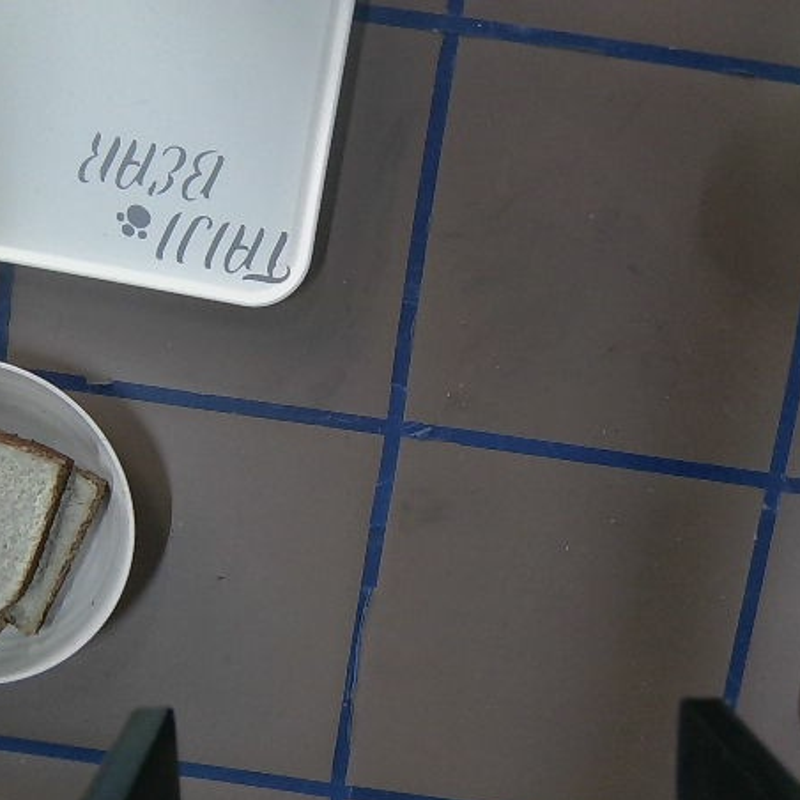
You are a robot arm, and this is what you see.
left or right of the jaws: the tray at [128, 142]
left

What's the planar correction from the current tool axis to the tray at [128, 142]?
left 6.0 inches; up 7.7 inches

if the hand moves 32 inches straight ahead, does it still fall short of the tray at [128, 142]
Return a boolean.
false

